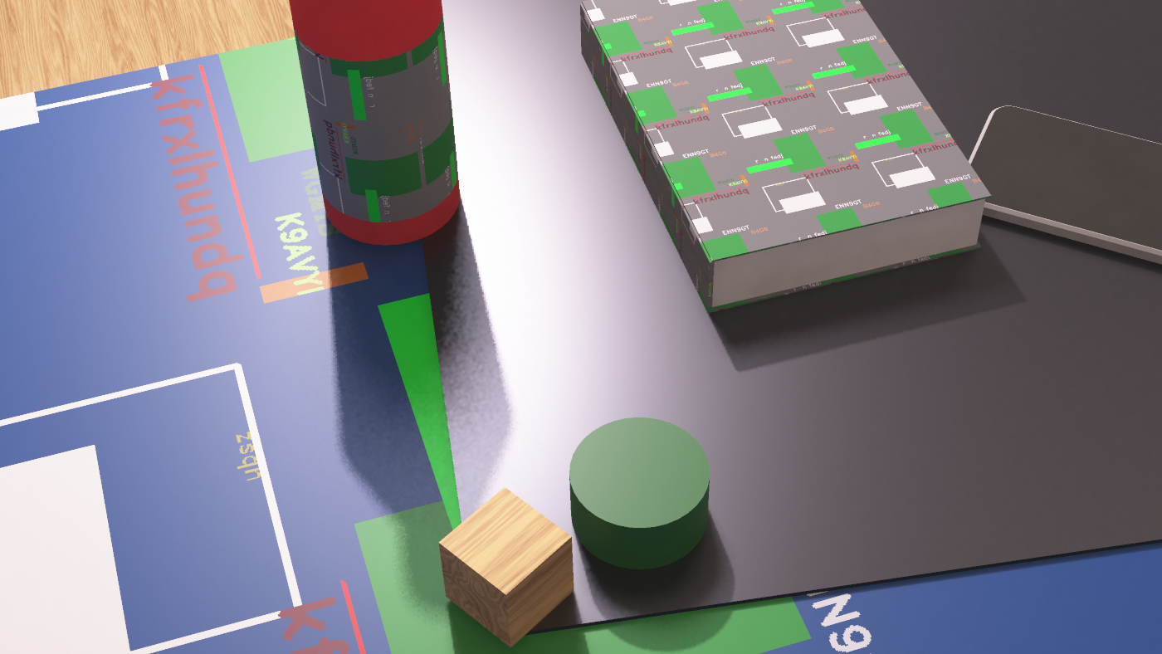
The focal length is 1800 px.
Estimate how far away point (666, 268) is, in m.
0.835
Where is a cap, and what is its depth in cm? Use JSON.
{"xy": [639, 492], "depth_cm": 71.1}
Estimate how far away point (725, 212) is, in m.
0.812
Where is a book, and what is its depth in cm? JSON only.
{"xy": [779, 142], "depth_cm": 84.3}
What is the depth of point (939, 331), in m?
0.804
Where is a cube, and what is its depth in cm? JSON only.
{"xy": [507, 566], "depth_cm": 67.8}
